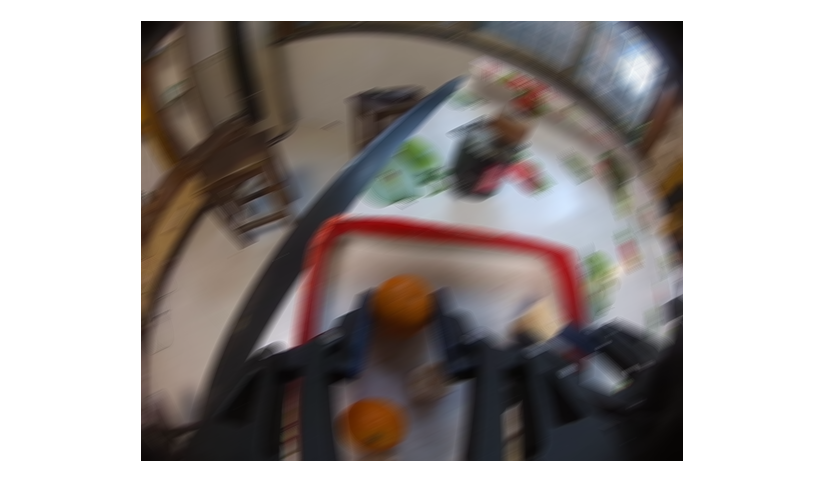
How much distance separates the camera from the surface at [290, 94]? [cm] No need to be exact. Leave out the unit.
125
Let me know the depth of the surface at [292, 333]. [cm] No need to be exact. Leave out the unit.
11
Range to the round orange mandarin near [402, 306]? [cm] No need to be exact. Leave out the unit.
10
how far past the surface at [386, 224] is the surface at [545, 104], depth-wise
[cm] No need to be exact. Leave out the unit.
17
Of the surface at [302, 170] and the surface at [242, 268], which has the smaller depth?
surface at [242, 268]
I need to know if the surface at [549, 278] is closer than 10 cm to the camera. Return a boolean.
False
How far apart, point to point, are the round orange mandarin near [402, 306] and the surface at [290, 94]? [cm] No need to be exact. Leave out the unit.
197
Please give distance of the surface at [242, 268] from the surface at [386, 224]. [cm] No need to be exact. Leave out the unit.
111
